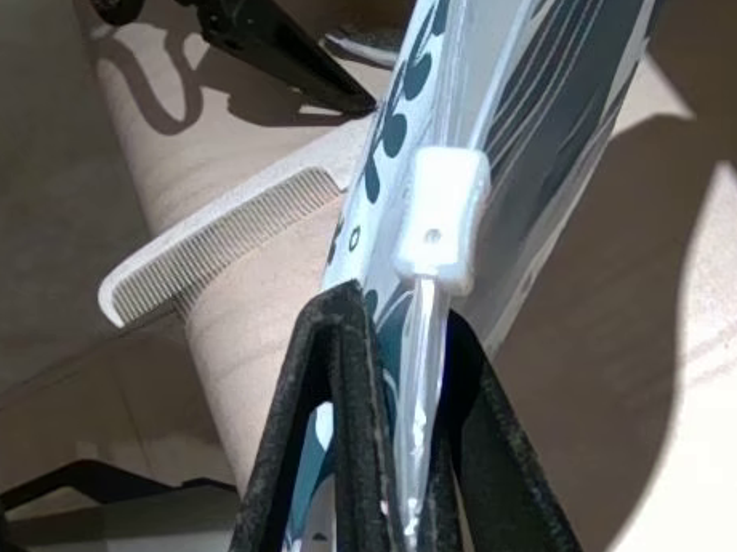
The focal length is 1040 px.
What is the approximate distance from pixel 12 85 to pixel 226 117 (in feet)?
4.42

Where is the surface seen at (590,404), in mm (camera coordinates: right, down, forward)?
(72, 43, 345)

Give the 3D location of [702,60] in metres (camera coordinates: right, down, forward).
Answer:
(0.126, -0.082, 0.410)

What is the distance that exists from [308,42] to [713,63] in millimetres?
155

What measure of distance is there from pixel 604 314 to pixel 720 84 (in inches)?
4.22

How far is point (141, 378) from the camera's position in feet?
4.27

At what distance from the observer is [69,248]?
1444 millimetres

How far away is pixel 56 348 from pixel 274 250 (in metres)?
1.04

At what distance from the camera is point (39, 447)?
1277 millimetres

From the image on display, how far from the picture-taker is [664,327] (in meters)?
0.35

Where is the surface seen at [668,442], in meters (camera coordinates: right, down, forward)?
(0.095, 0.054, 0.334)

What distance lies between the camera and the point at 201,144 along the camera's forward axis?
428 mm

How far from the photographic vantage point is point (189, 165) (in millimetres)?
424

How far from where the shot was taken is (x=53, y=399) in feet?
4.31

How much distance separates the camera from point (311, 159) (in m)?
0.41

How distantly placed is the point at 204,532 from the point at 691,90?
627 mm

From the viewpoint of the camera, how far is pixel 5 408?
1321 millimetres
